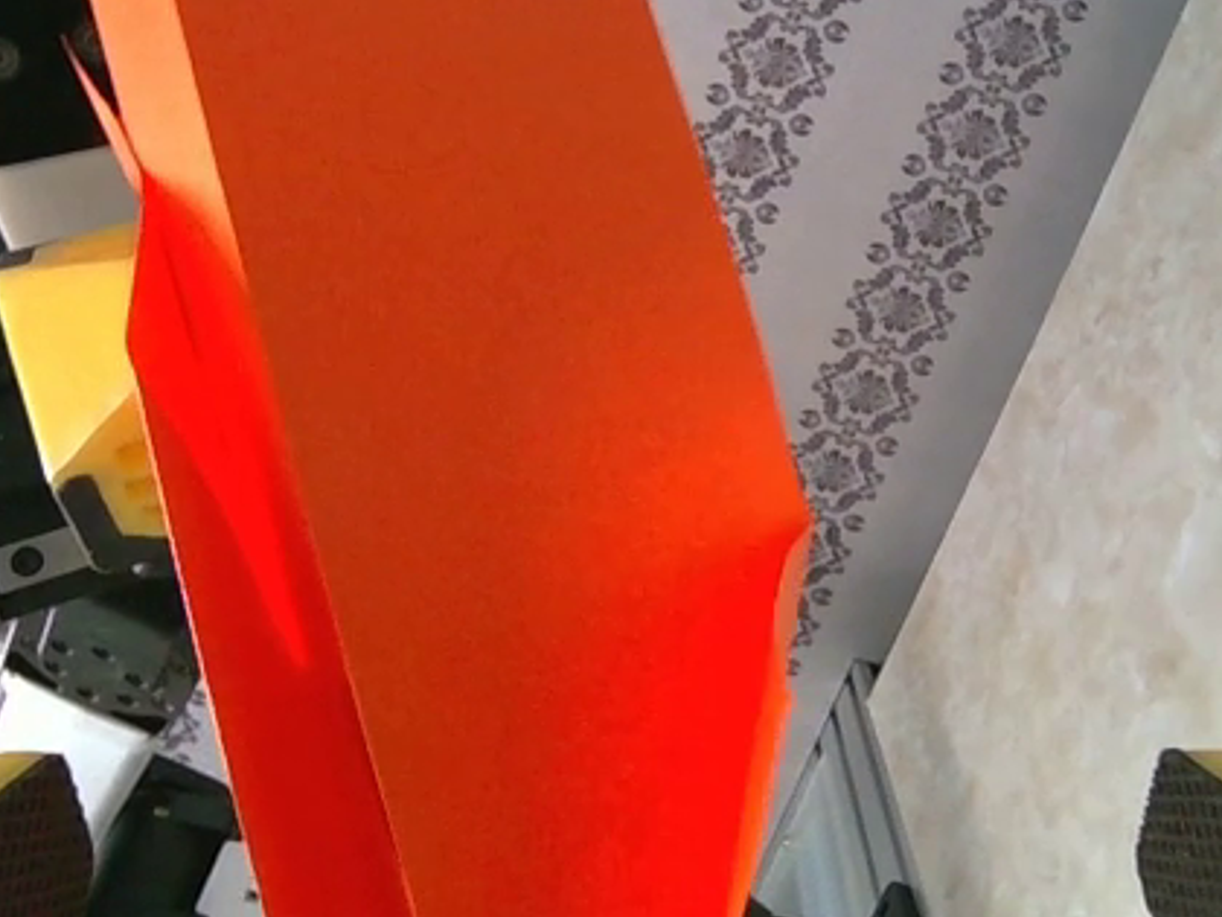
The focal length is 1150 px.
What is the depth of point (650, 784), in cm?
13.5
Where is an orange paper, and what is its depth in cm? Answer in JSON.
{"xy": [478, 478], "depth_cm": 13.5}
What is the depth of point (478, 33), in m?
0.153
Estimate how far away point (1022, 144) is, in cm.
71.4
